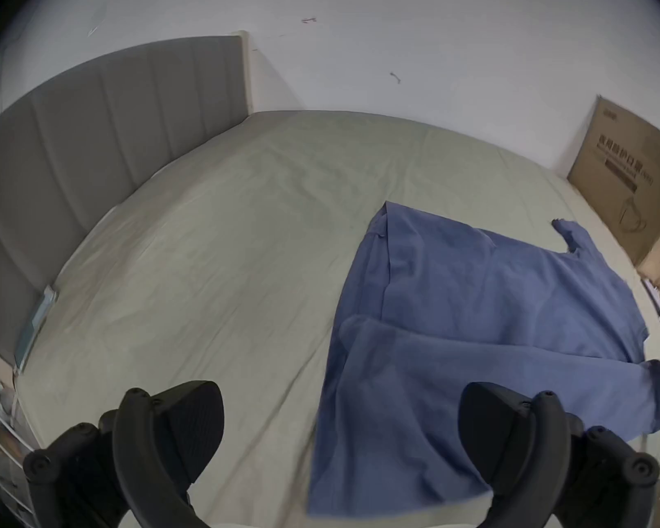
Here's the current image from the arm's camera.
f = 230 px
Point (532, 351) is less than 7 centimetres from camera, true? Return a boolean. False
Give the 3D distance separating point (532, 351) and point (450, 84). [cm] 93.8 centimetres.
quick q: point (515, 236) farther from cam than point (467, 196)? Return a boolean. False
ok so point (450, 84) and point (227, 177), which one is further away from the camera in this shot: Point (450, 84).
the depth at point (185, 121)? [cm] 50.9 centimetres.
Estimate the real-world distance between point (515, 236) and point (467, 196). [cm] 11.7 centimetres.
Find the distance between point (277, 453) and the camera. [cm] 12.7 centimetres.
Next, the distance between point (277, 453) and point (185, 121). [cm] 76.6 centimetres.
